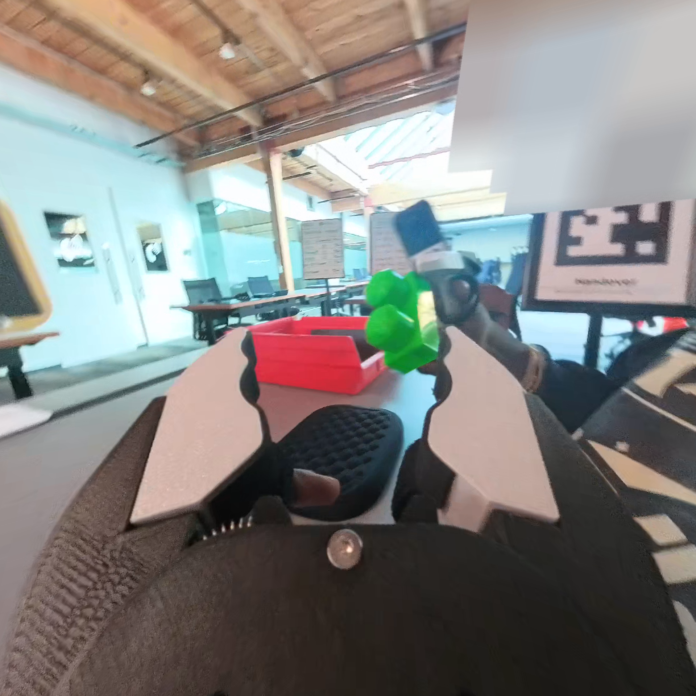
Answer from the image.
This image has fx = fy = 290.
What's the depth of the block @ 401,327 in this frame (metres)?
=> The photo places the block @ 401,327 at a depth of 0.18 m.
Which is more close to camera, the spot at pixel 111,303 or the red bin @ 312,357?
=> Checking the spot at pixel 111,303 against the red bin @ 312,357, the one with less depth is the red bin @ 312,357.
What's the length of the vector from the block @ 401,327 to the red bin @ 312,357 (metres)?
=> The distance from the block @ 401,327 to the red bin @ 312,357 is 0.33 m.
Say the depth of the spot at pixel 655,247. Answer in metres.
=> The depth of the spot at pixel 655,247 is 0.48 m.
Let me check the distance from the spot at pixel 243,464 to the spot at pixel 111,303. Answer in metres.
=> distance from the spot at pixel 243,464 to the spot at pixel 111,303 is roughly 5.52 m
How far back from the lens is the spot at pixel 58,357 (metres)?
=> The spot at pixel 58,357 sits 3.81 m from the camera.
